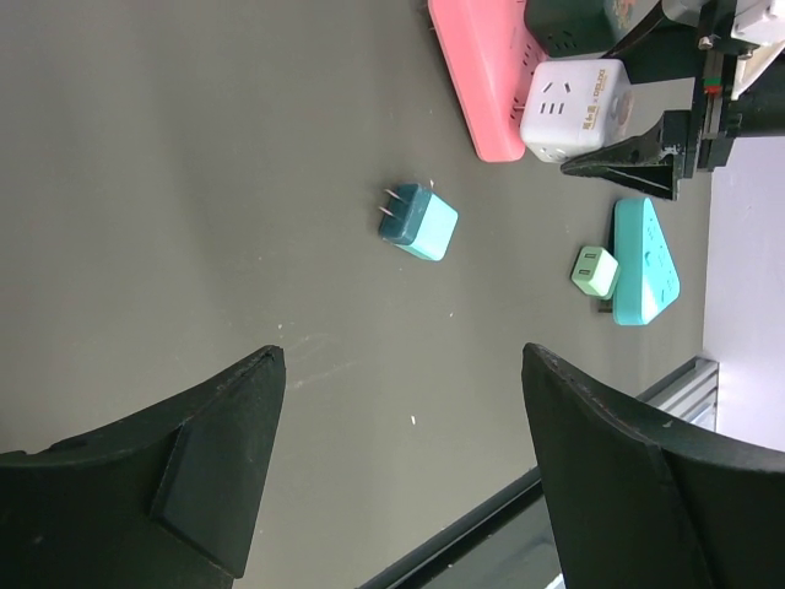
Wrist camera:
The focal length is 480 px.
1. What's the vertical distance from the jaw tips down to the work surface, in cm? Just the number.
16.8
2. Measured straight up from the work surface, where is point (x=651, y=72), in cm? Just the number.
11.3
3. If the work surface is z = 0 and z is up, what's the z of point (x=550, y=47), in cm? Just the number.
3.9
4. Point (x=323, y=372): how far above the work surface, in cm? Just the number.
0.0
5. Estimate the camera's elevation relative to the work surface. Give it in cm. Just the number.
28.2
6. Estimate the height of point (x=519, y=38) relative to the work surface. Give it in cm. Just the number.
3.6
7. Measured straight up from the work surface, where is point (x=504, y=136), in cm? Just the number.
3.2
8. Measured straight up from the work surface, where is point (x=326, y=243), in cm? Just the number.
0.0
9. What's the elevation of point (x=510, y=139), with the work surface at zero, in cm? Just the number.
3.3
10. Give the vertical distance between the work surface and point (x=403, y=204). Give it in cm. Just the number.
1.6
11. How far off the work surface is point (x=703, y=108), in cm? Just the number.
17.5
